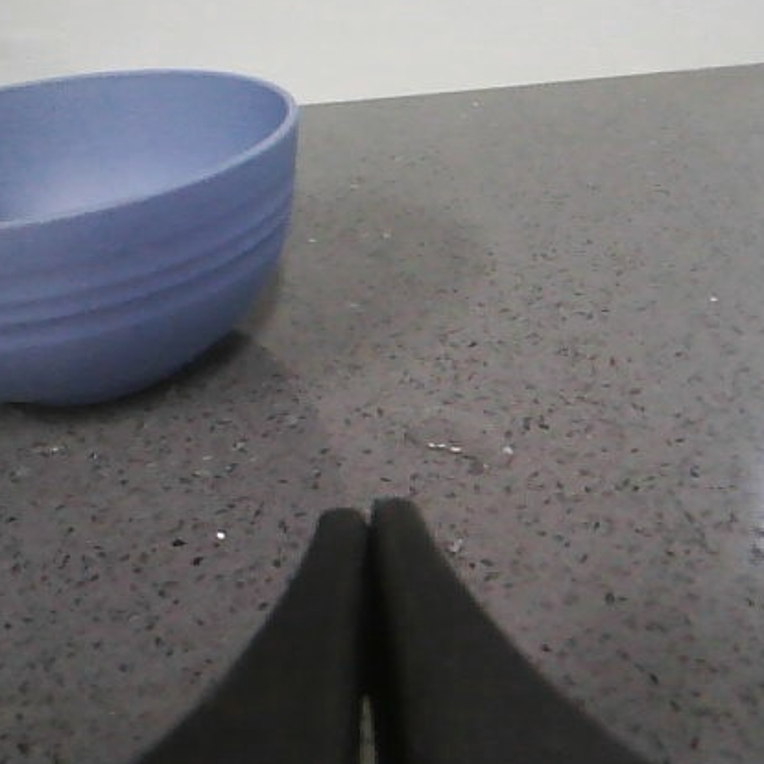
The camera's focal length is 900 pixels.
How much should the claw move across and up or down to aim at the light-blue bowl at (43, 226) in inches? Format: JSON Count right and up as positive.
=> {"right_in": -2.9, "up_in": 0.8}
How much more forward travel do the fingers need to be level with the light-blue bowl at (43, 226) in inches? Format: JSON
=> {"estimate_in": 3.9}
